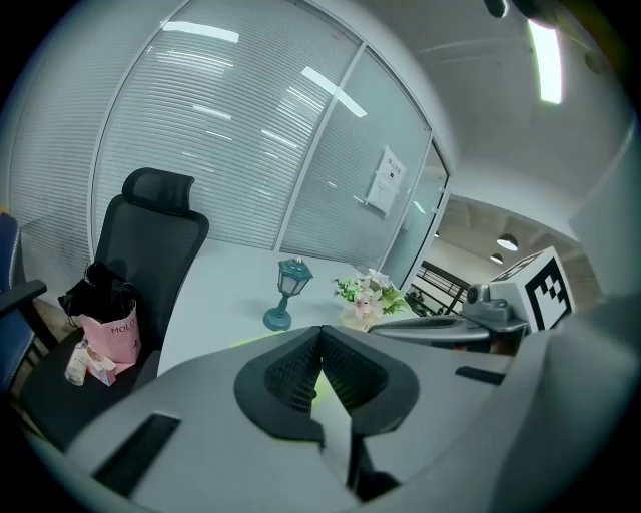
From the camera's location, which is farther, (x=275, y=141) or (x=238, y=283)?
(x=275, y=141)

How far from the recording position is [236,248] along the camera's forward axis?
2.238 feet

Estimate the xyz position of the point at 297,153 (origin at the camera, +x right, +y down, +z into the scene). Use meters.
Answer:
(-0.114, -0.539, 0.722)

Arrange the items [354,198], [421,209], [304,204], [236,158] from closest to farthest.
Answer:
[236,158]
[304,204]
[354,198]
[421,209]

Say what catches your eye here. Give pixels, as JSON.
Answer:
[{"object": "fan", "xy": [250, 341]}]

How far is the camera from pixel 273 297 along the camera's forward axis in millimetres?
461

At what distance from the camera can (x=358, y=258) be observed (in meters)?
1.285

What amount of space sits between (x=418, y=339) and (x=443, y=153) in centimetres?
233.2

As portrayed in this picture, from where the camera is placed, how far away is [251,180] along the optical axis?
67.3 cm

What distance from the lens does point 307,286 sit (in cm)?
61.6

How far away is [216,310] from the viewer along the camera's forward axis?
0.317 m

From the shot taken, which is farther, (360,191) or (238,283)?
(360,191)

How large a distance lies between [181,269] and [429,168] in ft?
7.869

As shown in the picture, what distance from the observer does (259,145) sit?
0.618 meters

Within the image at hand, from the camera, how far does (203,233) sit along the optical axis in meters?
0.484

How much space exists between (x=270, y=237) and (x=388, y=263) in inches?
66.69

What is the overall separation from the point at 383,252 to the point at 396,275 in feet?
2.717

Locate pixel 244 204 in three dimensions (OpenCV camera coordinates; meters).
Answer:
(-0.377, -0.249, 0.703)
